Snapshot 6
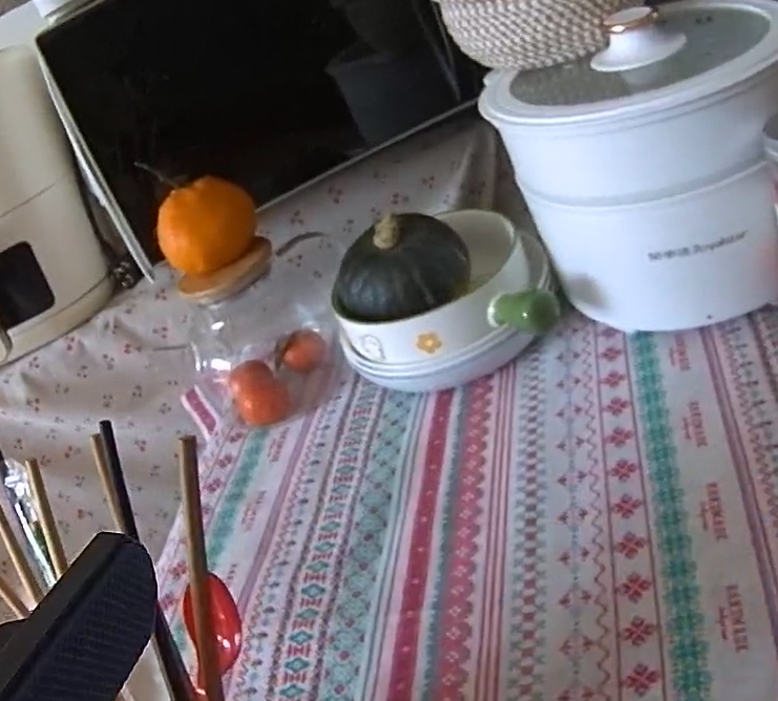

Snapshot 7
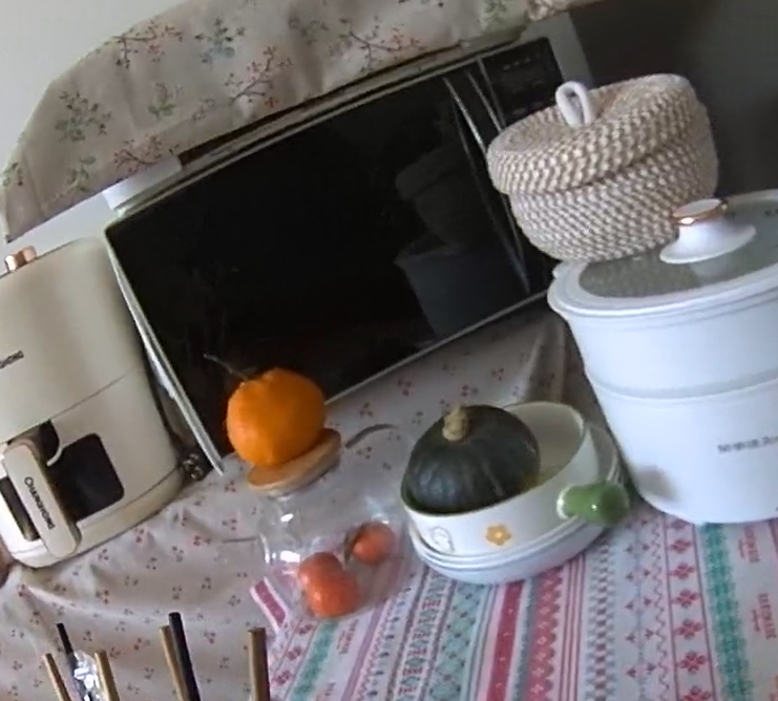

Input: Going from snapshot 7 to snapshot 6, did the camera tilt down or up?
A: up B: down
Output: B
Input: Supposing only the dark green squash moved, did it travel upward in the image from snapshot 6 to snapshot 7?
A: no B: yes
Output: A
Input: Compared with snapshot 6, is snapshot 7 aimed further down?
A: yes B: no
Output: B
